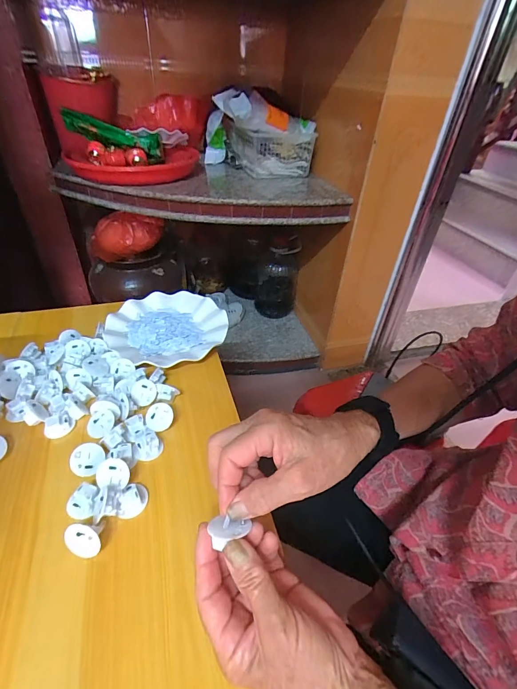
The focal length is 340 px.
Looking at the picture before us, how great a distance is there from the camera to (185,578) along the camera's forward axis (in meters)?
0.30

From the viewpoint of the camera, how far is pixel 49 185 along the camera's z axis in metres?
0.99

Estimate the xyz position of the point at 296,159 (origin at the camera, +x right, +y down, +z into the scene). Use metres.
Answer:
(0.110, -0.529, 0.981)

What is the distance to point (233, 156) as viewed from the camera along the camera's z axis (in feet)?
3.59

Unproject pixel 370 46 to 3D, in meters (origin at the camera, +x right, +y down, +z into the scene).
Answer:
(0.243, -0.648, 0.748)

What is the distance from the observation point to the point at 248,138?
957 millimetres

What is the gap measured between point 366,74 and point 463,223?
136.3 cm

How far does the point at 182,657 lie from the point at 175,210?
33.44 inches

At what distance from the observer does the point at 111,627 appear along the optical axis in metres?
0.27

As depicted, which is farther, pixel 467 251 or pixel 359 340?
pixel 467 251

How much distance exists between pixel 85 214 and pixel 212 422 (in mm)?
965

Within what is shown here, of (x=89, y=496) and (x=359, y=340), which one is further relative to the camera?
(x=359, y=340)

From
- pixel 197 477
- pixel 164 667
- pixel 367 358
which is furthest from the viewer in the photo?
pixel 367 358

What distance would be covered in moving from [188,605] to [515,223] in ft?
7.32

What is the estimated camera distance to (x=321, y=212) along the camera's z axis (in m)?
0.88

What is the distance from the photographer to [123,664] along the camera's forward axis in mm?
249

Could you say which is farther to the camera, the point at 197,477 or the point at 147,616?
the point at 197,477

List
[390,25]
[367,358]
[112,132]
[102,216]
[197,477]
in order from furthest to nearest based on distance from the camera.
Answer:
[367,358], [102,216], [112,132], [390,25], [197,477]

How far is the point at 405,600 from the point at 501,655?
10.4 centimetres

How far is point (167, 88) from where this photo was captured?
1172 millimetres

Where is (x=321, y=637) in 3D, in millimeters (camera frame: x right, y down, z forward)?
(40, 187, 219)

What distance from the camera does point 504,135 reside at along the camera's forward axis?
2.07m

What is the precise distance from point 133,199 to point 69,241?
39.9 cm
